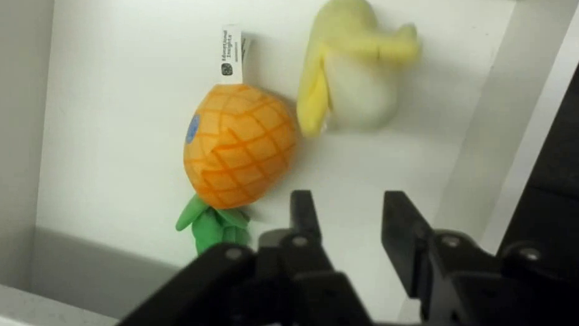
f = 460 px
What's the camera depth reading for the pale yellow banana-like plush located at [352, 71]? -> 300 millimetres
Which lies at the greater depth: pixel [558, 66] or pixel [97, 12]? -> pixel [97, 12]
How much more distant than pixel [347, 5] is pixel [172, 174]? -> 67 millimetres
how far away is the orange pineapple plush located at [241, 146] from the camera in this shot -> 329 millimetres
Estimate the camera's range to pixel [40, 210]. -> 434 millimetres
